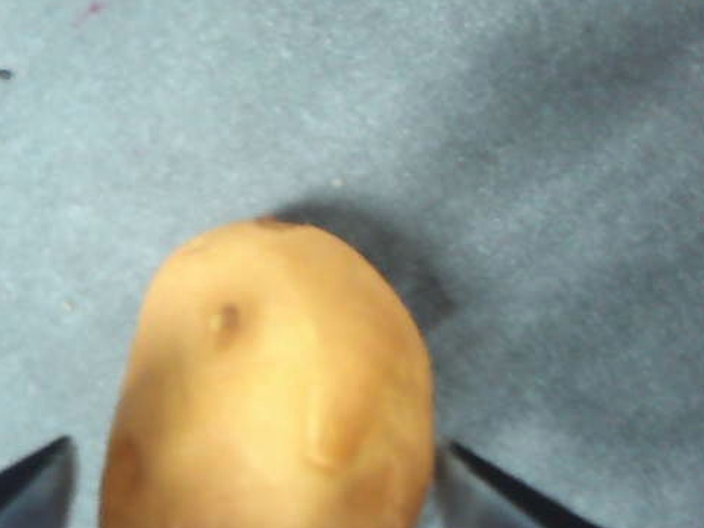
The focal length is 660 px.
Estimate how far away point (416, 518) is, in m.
0.112
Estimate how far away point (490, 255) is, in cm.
14.5
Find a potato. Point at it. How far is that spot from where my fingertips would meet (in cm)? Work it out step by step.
Where the fingertips would meet: at (269, 483), depth ≈ 12.3 cm
Potato: at (268, 474), depth ≈ 9.7 cm
Ahead = object depth - fingertip depth = 9.7 - 12.3 = -2.6 cm
Right of the fingertips ≈ 0.0 cm
Down from the fingertips ≈ -0.8 cm
Distance = √(ahead² + right² + down²) = √((-2.6)² + 0.0² + (-0.8)²) = 2.7 cm
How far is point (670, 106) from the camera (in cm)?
13.5
